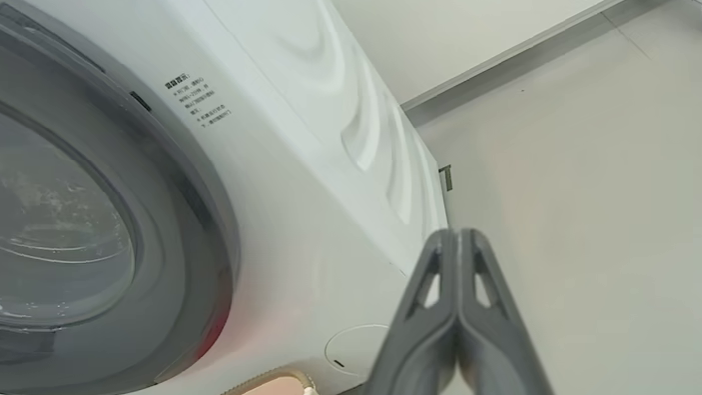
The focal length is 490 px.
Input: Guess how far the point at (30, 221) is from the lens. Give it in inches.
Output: Around 21.8 inches
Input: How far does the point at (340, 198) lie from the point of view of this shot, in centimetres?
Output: Around 48.1 centimetres
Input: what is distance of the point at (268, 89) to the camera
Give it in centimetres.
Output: Around 45.9 centimetres
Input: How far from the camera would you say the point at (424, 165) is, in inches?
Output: Around 35.3 inches
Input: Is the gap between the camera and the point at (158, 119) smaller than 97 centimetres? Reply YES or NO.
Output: YES
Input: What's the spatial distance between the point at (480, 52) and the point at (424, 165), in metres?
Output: Around 0.289 metres
